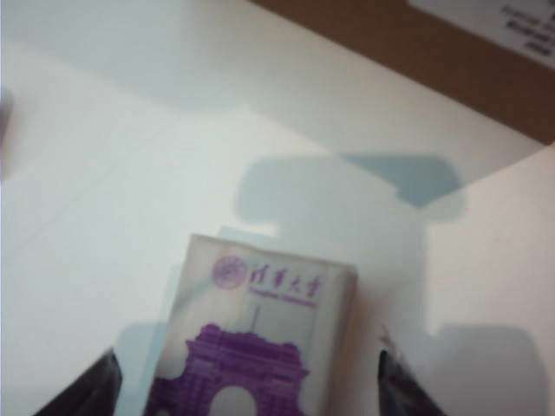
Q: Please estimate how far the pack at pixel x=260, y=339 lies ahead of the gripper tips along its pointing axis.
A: 1.3cm
